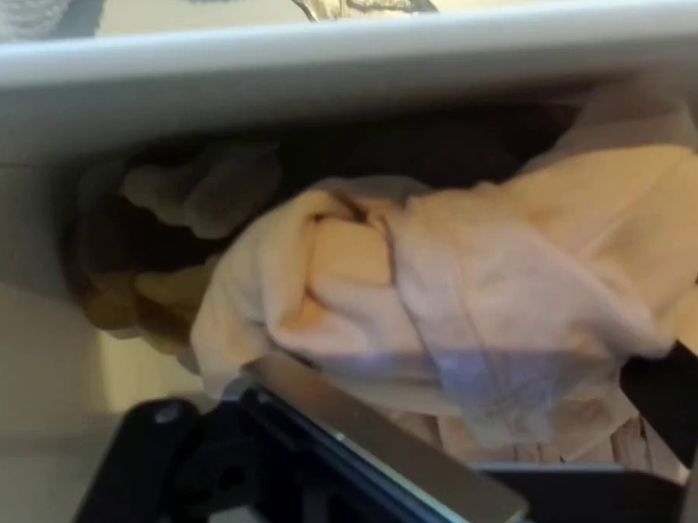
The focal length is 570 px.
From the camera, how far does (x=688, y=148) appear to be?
0.393 ft

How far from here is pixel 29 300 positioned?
207 mm

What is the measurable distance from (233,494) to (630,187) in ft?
0.336

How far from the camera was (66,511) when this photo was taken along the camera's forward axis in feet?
0.732

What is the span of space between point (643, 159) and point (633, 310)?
0.106 ft

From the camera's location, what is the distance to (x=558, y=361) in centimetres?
12.3

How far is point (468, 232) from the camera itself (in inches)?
4.73

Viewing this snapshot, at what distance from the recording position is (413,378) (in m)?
0.128

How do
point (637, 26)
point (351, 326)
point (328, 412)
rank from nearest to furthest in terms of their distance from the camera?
point (637, 26) → point (328, 412) → point (351, 326)

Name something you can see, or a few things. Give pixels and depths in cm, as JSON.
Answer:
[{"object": "pale peach cloth", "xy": [473, 272], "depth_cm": 11.8}]

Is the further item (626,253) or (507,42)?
(626,253)

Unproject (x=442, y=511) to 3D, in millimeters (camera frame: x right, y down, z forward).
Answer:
(12, 32, 73)

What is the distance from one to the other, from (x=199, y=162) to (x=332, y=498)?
0.353 ft

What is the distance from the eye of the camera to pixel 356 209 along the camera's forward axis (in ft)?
0.439

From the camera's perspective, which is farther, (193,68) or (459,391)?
(459,391)

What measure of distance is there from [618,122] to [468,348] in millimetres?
62

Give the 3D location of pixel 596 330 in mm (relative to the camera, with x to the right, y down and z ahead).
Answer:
(53, 15, 120)

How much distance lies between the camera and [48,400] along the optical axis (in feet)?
0.706
